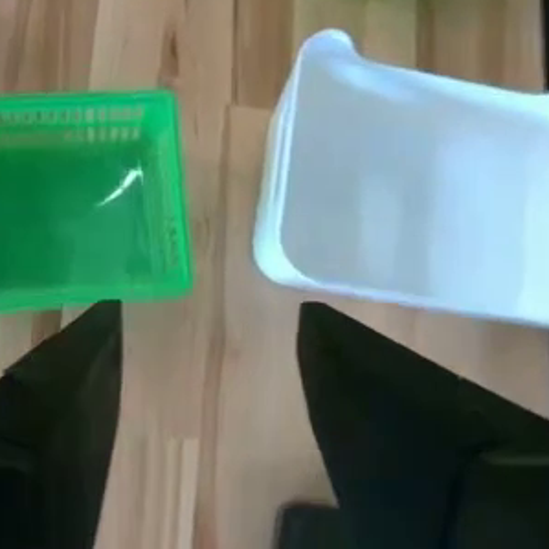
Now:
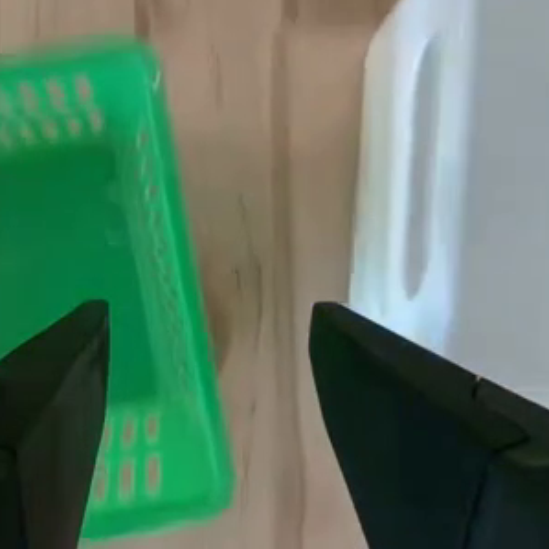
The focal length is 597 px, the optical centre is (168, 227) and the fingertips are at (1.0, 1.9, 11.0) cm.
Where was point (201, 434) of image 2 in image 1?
[180, 271]
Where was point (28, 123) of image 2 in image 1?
[108, 125]
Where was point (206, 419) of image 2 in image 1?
[185, 263]
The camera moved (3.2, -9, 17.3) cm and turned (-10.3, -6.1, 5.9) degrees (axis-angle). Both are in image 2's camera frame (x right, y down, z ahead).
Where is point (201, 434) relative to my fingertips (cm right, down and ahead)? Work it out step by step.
Match in image 1: (180, 271)
Lens distortion: small
Without the rotation = (180, 271) rotated by (10.3, 6.1, -5.9) degrees = (243, 159)
Disparity in y = 159 - 434 = -275 px
Pixels from centre = 159 - 227 = -68 px
Depth = (focal length · move down - pixels from centre · move ahead) / disparity = (597 · (-9) - (-68) · 17.3) / (-275) = (-5373 - (-1176.4)) / (-275) = -4196.6 / (-275) = 15.3 cm
Right of the camera = (x - centre x) · depth / focal length = (201 - 168) · 15.3 / 597 = 0.8 cm
Down from the camera = (y - centre y) · depth / focal length = (434 - 227) · 15.3 / 597 = 5.3 cm
From the fingertips = (right, down, depth) - fingertips = (0.8, 5.3, 15.3) - (1.0, 1.9, 11.0) = (-0.2, 3.4, 4.3) cm
Between the fingers? no
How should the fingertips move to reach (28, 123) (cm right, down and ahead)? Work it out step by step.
Match in image 1: (108, 125)
Lens distortion: small
Without the rotation = (108, 125) rotated by (10.3, 6.1, -5.9) degrees = (154, 15)
Disparity in x = 154 - 28 = 126 px
Pixels from centre = 154 - 168 = -14 px
Depth = (focal length · move right - pixels from centre · move ahead) / disparity = (597 · 3.2 - (-14) · 17.3) / 126 = (1910.4 - (-242.2)) / 126 = 2152.6 / 126 = 17.1 cm
Right of the camera = (x - centre x) · depth / focal length = (28 - 168) · 17.1 / 597 = -4.0 cm
Down from the camera = (y - centre y) · depth / focal length = (123 - 227) · 17.1 / 597 = -3.0 cm
From the fingertips = (right, down, depth) - fingertips = (-4.0, -3.0, 17.1) - (1.0, 1.9, 11.0) = (-5.0, -4.9, 6.1) cm
Between the fingers? no
